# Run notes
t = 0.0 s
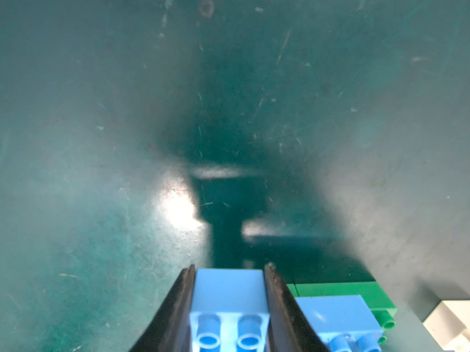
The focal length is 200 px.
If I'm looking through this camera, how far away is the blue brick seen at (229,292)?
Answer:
Somewhere near 3.3 inches.
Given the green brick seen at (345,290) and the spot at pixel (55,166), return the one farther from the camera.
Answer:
The green brick seen at (345,290), by depth.
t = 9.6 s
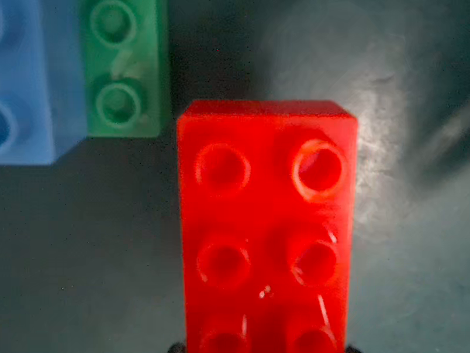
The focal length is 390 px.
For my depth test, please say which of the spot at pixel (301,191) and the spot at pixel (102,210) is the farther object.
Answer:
The spot at pixel (102,210) lies farther out.
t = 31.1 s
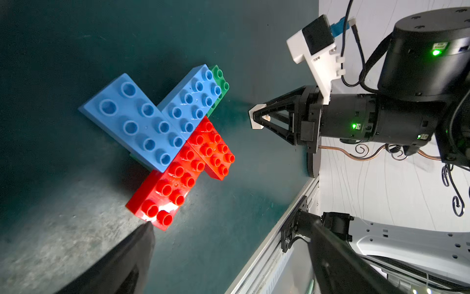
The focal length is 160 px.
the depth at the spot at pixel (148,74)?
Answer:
Approximately 5.9 inches.
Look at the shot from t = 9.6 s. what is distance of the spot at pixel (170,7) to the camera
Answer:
The depth is 4.0 inches.
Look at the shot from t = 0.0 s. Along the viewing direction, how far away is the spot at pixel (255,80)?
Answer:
The depth is 3.3 inches.
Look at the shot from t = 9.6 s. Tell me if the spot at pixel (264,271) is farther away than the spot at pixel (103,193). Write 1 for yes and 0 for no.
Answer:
0
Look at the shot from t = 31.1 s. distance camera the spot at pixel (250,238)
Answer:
I'd estimate 12.2 inches.
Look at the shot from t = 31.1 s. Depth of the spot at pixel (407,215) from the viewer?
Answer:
Its depth is about 23.4 inches.
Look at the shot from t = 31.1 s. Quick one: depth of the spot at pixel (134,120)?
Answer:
4.3 inches, roughly.
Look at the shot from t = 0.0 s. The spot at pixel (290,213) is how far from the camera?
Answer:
Somewhere near 4.6 inches.
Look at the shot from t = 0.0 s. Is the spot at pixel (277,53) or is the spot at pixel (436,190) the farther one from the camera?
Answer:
The spot at pixel (436,190), I'd say.
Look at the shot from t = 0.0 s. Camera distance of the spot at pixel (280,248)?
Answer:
The camera is 5.1 inches from the spot at pixel (280,248).
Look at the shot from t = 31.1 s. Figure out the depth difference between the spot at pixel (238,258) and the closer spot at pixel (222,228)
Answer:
Approximately 1.5 inches.
